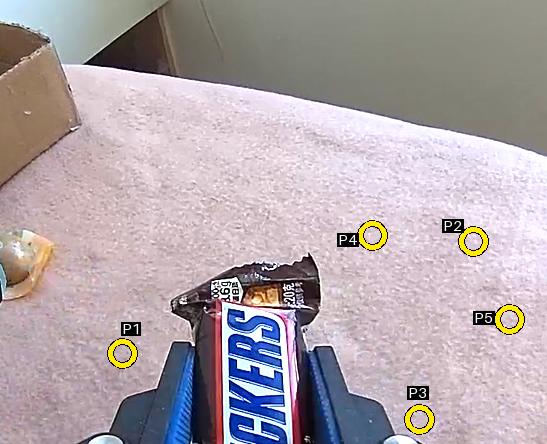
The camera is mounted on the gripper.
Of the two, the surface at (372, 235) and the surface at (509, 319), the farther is the surface at (372, 235).
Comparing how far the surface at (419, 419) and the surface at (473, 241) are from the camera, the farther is the surface at (473, 241).
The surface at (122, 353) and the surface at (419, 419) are 12cm apart.
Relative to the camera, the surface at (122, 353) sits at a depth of 18cm.
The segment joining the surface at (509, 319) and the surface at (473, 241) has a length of 4cm.
